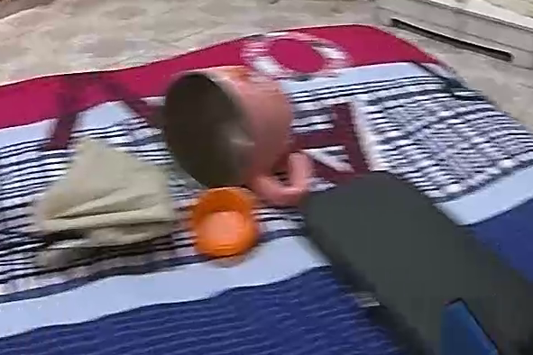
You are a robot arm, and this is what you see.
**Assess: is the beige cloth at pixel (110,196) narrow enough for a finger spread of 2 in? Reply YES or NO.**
NO.

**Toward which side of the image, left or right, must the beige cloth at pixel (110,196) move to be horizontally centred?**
right

